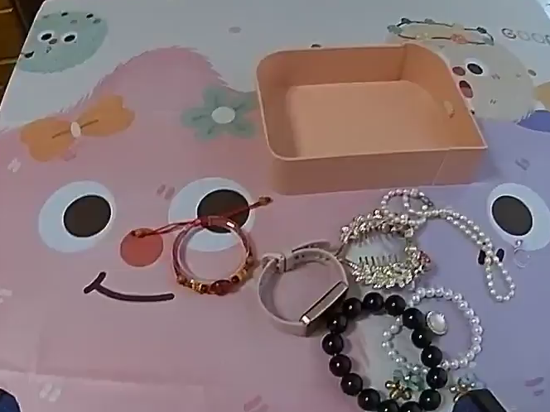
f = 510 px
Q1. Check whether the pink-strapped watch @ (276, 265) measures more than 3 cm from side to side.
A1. Yes.

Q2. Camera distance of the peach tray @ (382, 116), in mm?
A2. About 445 mm.

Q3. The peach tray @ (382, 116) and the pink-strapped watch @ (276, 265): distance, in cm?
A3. About 18.6 cm.

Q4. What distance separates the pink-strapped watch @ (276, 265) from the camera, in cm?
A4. About 37.4 cm.

